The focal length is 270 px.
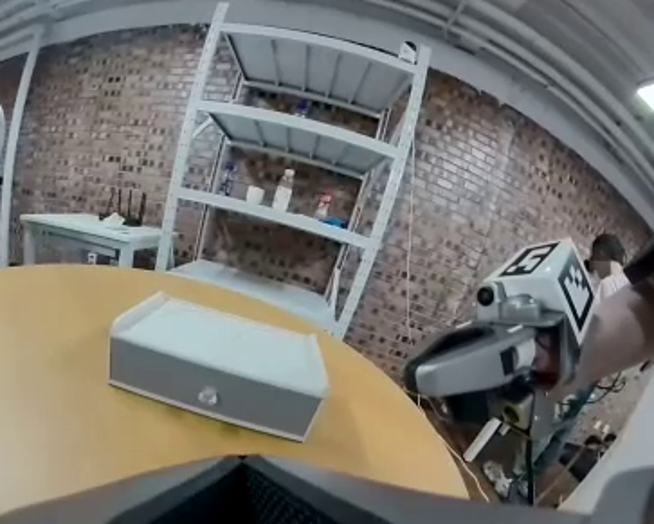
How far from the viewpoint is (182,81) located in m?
1.974

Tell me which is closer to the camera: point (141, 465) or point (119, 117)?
point (141, 465)

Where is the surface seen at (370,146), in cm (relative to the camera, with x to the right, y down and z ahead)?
(20.9, -52.2, 128.9)

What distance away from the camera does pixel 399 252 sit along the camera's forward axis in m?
1.959

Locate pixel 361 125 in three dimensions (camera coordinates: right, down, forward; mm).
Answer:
(267, -944, 1933)

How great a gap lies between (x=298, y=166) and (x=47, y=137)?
2752mm

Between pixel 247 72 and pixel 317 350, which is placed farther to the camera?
pixel 247 72

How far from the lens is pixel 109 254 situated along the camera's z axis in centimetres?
117.5

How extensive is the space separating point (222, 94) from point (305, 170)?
2.877 feet

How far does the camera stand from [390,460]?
1.028 ft

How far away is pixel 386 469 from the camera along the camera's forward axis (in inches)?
11.51

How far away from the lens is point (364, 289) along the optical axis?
195.2cm

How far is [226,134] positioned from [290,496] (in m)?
2.071

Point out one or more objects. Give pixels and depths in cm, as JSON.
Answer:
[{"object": "white shelf rack", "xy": [276, 211], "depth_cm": 124.6}, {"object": "box", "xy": [218, 370], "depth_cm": 25.0}]

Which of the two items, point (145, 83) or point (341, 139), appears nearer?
point (341, 139)

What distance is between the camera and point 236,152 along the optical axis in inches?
75.55

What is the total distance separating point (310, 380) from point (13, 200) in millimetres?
4019

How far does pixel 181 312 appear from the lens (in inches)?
13.02
